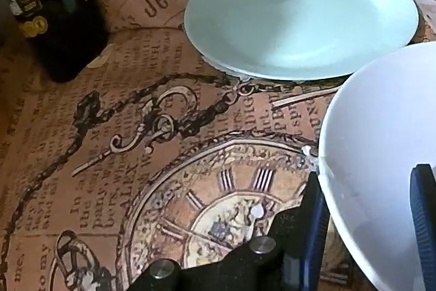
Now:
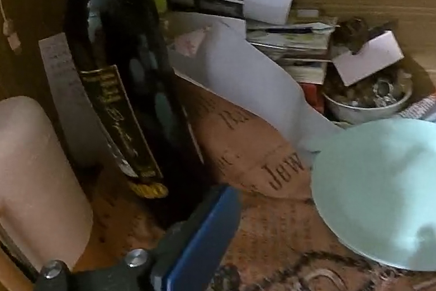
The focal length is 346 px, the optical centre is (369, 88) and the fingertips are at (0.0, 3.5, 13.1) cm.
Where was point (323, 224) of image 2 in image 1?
[191, 45]
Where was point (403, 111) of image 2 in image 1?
out of view
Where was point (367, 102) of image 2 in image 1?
out of view
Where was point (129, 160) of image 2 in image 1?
out of view
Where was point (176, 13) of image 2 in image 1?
out of view
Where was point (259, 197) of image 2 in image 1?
[138, 30]
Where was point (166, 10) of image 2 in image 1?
out of view
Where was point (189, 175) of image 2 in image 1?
[69, 8]
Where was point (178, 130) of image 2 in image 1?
out of view
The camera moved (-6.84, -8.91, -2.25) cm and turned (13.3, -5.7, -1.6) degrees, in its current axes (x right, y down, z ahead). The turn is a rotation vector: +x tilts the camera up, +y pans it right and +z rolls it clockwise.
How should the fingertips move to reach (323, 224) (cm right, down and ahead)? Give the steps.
In image 1: (191, 45)
Lens distortion: too large to triangulate
Depth ≈ 27.2 cm
Right of the camera ≈ -3.8 cm
Down from the camera ≈ 11.3 cm
From the fingertips = (right, down, depth) - fingertips = (-3.8, 11.3, 27.2) - (0.0, 3.5, 13.1) = (-3.8, 7.8, 14.1) cm
Is that point where the fingertips would close? no
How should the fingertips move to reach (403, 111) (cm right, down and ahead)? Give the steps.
In image 1: out of view, so can't triangulate
Depth ≈ 38.3 cm
Right of the camera = (x - centre x) · depth / focal length = (403 - 369) · 38.3 / 346 = 3.8 cm
Down from the camera = (y - centre y) · depth / focal length = (111 - 88) · 38.3 / 346 = 2.5 cm
From the fingertips = (right, down, depth) - fingertips = (3.8, 2.5, 38.3) - (0.0, 3.5, 13.1) = (3.8, -1.0, 25.2) cm
Is that point where the fingertips would close? no
